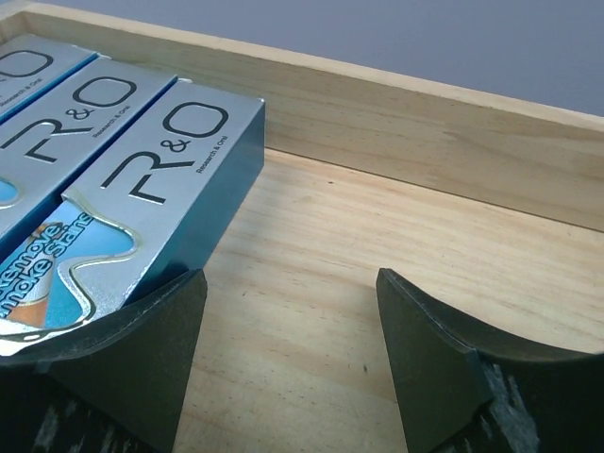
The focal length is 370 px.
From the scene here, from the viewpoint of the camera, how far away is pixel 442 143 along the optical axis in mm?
177

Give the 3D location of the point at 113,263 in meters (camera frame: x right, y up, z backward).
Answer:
(-0.058, -0.011, -0.113)

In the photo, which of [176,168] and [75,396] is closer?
[75,396]

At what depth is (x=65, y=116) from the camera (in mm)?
155

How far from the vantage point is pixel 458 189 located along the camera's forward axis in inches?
7.56

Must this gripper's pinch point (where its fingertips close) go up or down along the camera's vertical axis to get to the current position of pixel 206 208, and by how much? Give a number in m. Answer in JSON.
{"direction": "up", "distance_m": 0.028}

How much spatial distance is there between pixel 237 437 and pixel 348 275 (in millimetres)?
76

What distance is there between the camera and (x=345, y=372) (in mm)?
135

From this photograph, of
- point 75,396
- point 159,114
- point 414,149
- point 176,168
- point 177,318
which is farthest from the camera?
point 414,149

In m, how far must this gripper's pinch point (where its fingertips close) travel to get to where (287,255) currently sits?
0.019

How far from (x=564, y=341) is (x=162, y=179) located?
0.170 meters

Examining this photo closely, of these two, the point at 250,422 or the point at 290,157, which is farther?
the point at 290,157

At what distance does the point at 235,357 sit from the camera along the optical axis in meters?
0.137

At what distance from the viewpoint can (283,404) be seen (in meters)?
0.127

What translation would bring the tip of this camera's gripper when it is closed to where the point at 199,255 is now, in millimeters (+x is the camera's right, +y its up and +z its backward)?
(-37, 9, -2)

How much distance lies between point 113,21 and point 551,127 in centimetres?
21.9

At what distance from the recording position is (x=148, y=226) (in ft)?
0.401

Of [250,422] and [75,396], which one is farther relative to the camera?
[250,422]

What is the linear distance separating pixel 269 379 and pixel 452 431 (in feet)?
0.242

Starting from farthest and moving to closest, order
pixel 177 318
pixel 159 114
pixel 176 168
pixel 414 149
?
pixel 414 149 > pixel 159 114 > pixel 176 168 > pixel 177 318

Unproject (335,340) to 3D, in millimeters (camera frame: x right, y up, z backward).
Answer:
(12, -43, -143)

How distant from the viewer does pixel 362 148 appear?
0.192 m

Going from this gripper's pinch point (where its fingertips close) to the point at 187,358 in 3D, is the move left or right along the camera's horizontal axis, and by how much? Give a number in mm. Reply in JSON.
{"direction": "left", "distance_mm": 33}

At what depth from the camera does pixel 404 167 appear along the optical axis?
0.632 ft

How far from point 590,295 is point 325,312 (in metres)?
0.119

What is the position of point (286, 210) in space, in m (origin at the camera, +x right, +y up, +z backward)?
(-0.009, 0.009, -0.183)

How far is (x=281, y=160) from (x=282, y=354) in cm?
10.8
